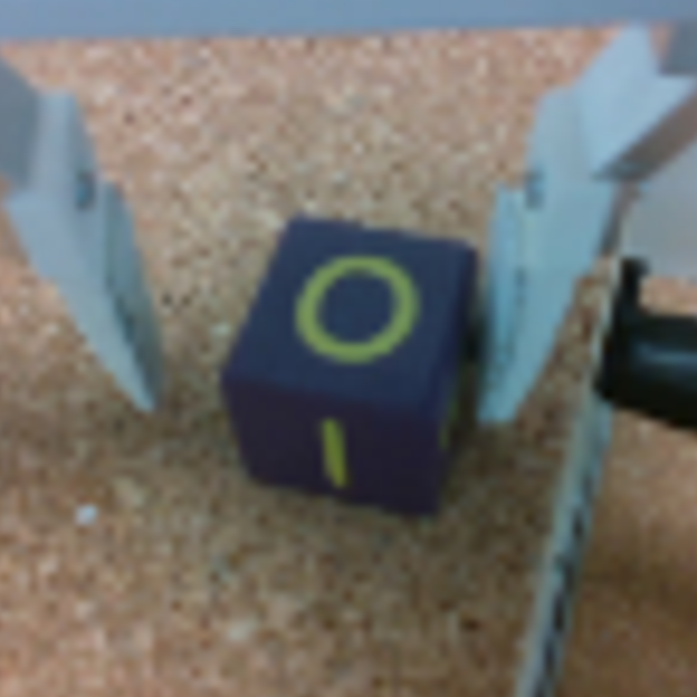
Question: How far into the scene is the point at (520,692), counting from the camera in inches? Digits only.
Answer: 5.9

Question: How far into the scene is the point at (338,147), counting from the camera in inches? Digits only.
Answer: 8.4

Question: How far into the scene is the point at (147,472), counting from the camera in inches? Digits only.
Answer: 6.7

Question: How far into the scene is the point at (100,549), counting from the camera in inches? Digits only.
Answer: 6.4

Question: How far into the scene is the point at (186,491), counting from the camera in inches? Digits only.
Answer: 6.7

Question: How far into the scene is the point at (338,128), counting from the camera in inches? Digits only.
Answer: 8.6

